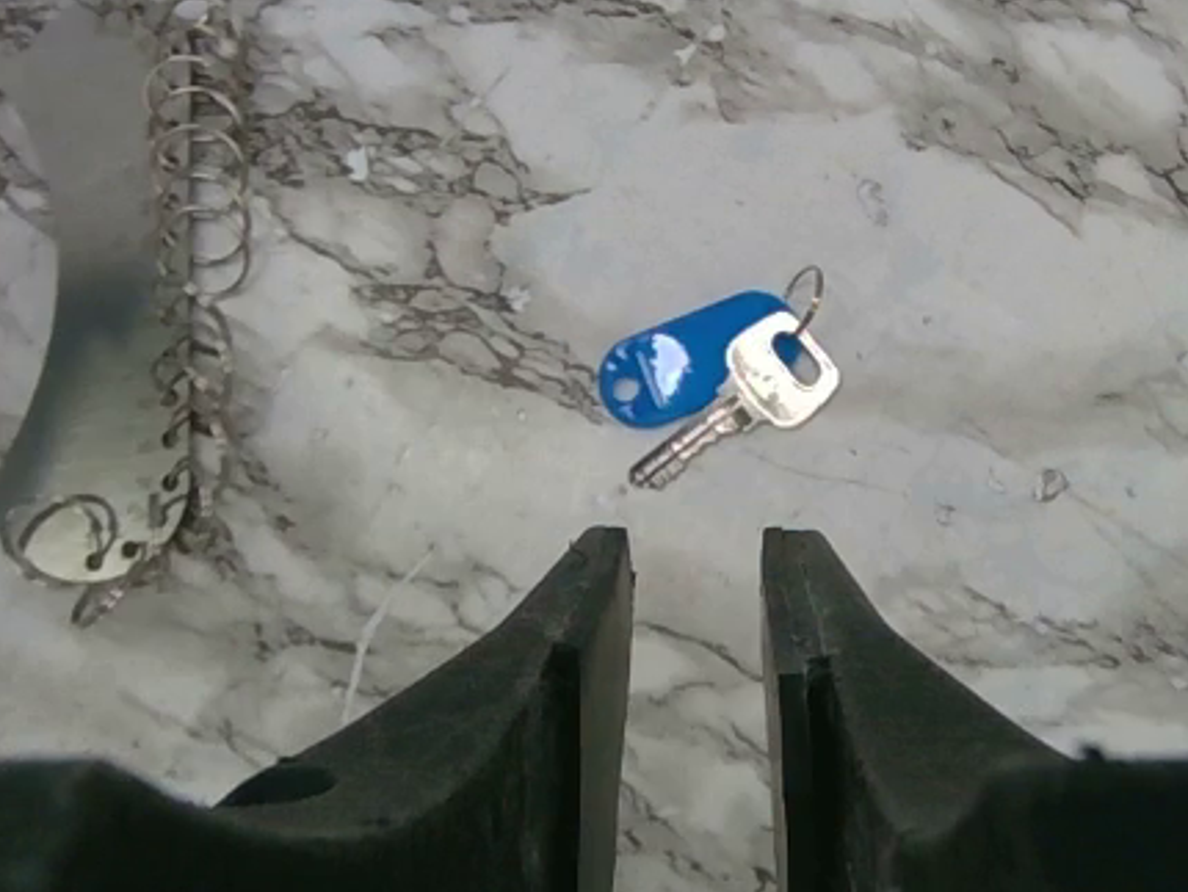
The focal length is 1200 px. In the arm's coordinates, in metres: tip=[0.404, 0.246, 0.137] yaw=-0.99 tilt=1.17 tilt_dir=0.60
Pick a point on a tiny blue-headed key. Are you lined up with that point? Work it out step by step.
Tiny blue-headed key: pixel (661, 368)
Spot straight below the gripper: (744, 643)
Offset right in the image: about -0.019 m
Offset up in the image: about 0.063 m
Image right, in the arm's axes = (cos(yaw), sin(yaw)) = (cos(-0.99), sin(-0.99)) = (0.549, -0.836)
Image up, in the arm's axes = (-sin(yaw), cos(yaw)) = (0.836, 0.549)
Move = offset right * image right + offset up * image up = -0.019 * (0.549, -0.836) + 0.063 * (0.836, 0.549) = (0.042, 0.050) m
Goal = tip + move = (0.404, 0.246) + (0.042, 0.050) = (0.446, 0.296) m
Length of the move = sqrt(0.042^2 + 0.050^2) = 0.065 m
Lined up (within 0.02 m)? 0.065 >= 0.02, so no
